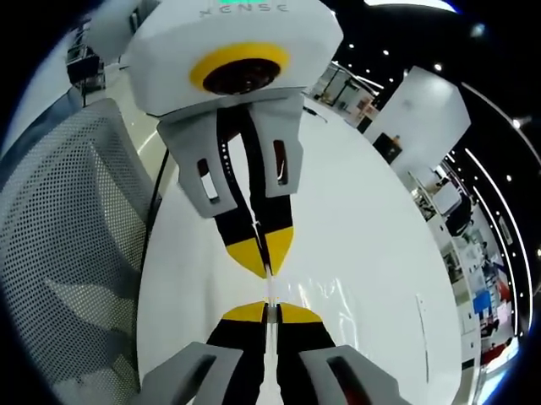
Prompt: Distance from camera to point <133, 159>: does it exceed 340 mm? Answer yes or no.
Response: No.

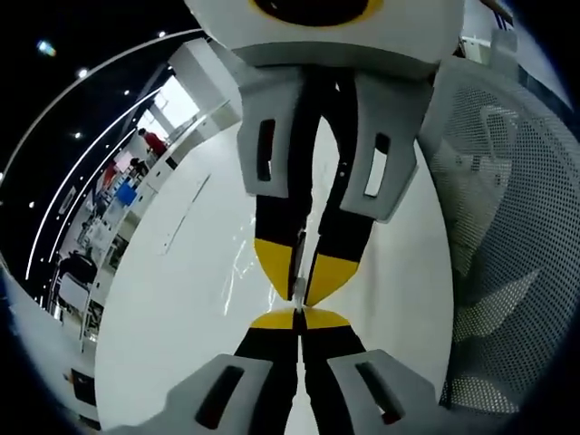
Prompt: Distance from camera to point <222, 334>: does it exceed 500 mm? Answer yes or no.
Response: No.

